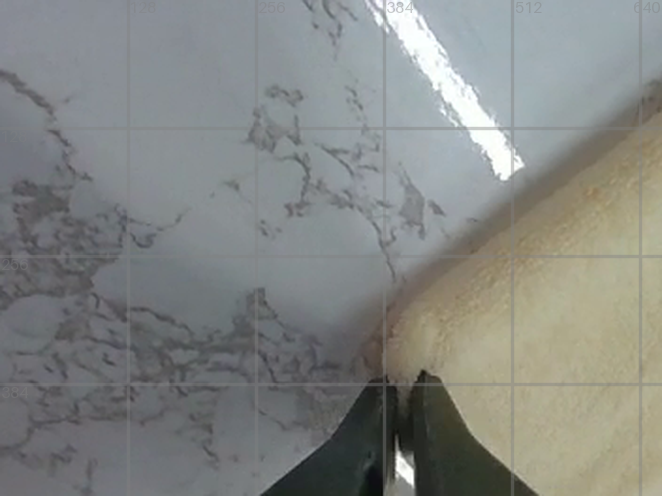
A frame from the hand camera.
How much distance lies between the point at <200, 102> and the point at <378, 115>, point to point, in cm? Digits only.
3.2

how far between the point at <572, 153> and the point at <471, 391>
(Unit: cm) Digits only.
5.5

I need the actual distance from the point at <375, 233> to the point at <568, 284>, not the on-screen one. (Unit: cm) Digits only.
4.5

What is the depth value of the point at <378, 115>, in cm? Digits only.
13.5

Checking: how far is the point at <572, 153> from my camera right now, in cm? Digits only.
15.0

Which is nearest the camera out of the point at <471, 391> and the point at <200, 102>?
point at <200, 102>

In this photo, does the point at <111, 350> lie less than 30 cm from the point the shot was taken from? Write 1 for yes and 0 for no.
1

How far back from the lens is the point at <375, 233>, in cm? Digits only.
14.4

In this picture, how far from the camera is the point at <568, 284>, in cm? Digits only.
15.4

